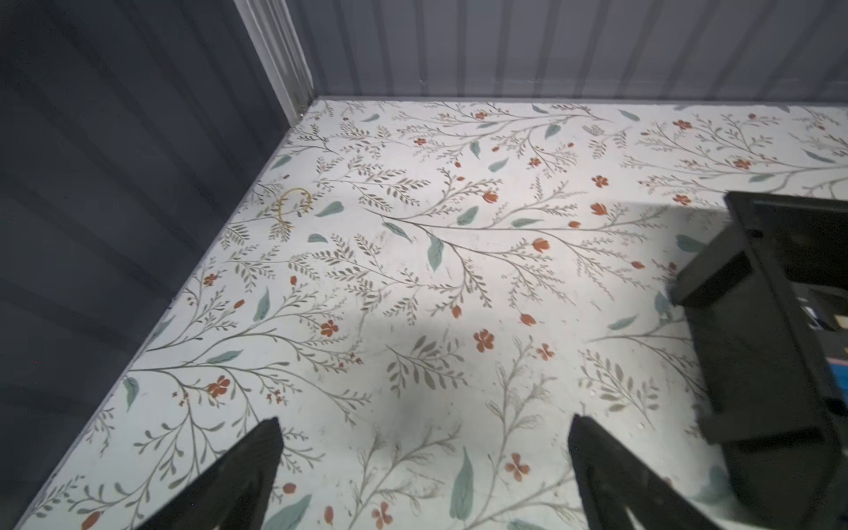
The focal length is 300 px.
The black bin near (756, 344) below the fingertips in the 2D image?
No.
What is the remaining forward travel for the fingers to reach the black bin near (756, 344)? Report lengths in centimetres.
Around 6.3 centimetres.
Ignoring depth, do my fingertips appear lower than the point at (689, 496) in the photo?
No.
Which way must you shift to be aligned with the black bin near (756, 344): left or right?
Right.
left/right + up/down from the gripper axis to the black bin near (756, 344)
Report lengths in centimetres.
18.4 centimetres right, 2.1 centimetres down.
